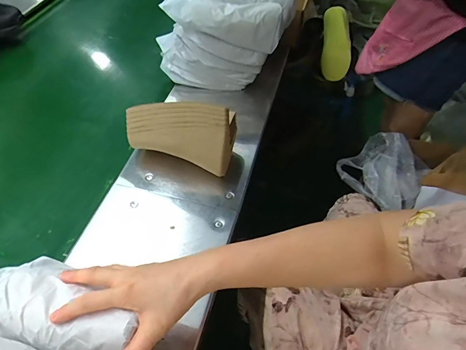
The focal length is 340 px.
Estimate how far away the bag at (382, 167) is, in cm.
102.6
